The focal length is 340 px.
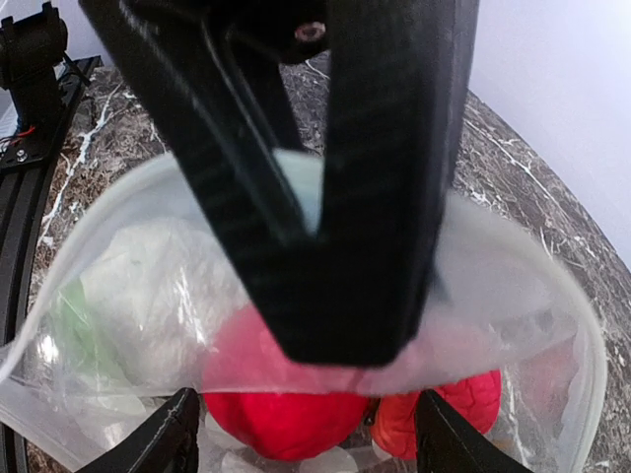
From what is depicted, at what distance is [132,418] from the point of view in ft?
0.544

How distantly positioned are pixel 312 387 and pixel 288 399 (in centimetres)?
1.0

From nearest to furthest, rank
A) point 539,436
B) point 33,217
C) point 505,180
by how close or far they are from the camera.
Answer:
point 539,436
point 33,217
point 505,180

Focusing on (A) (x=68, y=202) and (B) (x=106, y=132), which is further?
(B) (x=106, y=132)

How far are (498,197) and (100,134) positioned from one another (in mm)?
482

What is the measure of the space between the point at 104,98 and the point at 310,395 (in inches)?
17.90

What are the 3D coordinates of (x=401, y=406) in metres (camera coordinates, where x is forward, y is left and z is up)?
(0.126, -0.040, -0.071)

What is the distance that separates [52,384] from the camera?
0.537ft

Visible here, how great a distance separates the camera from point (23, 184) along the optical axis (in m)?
0.261

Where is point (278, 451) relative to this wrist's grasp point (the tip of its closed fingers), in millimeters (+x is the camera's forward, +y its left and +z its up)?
(21, 11, -32)

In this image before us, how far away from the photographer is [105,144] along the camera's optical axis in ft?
1.039

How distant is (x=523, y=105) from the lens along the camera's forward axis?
1.690 ft

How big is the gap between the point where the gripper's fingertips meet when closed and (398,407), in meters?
0.054

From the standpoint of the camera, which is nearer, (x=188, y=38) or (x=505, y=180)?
(x=188, y=38)

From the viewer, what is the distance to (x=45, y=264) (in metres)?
0.217

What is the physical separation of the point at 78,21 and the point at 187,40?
0.614 m

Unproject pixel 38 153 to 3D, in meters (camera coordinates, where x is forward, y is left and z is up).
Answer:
(0.281, 0.291, 0.092)

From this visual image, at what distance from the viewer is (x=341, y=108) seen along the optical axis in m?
0.029

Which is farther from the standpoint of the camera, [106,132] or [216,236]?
[106,132]

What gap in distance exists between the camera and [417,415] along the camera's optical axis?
91 millimetres

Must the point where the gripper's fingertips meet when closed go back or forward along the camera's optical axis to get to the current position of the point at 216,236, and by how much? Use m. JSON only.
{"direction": "back", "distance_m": 0.053}

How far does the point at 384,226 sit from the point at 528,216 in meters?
0.432

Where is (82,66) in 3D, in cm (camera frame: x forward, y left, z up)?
(43.9, 38.3, 29.2)

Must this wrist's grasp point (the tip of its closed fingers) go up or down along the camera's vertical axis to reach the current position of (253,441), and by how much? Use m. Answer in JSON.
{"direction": "down", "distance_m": 0.029}

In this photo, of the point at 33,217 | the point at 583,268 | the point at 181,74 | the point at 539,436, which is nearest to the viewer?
the point at 181,74

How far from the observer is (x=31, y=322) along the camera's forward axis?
0.183 m

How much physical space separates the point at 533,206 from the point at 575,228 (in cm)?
8.2
